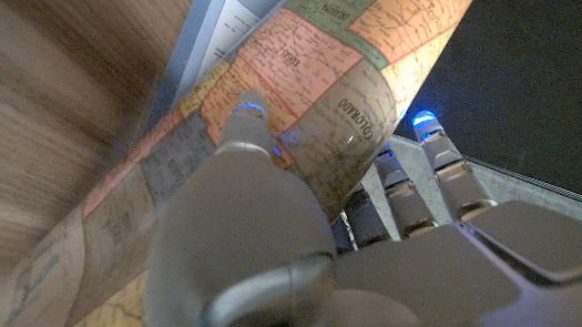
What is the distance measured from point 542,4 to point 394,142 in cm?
59.2

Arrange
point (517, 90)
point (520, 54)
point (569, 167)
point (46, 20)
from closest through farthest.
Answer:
point (46, 20) < point (520, 54) < point (517, 90) < point (569, 167)

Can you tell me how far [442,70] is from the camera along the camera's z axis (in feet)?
2.245

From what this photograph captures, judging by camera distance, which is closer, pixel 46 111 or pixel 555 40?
pixel 46 111

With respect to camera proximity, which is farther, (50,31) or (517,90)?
(517,90)

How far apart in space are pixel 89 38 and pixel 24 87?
0.046 meters

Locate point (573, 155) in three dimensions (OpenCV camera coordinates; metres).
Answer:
(0.836, -0.022, 0.655)

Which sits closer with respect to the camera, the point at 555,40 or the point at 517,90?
the point at 555,40

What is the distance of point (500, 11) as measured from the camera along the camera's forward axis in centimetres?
50.9

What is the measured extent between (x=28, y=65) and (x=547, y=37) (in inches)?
31.48

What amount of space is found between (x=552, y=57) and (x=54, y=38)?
32.22 inches

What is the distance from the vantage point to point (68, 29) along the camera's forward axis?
0.568 ft

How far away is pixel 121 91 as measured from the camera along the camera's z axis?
0.694ft

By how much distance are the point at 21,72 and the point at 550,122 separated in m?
0.984

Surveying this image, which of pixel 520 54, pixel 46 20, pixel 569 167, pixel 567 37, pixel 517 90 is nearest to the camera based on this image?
pixel 46 20

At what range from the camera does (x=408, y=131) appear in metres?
0.952

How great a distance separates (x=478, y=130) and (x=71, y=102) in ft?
3.190

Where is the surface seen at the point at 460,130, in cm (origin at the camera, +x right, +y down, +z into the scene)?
(59.1, -10.6, 81.2)

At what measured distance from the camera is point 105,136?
0.710 feet

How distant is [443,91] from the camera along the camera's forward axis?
732mm

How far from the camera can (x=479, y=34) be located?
22.19 inches

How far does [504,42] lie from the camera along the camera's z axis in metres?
0.546

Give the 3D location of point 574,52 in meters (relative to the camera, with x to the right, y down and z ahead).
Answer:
(0.604, -0.217, 0.483)
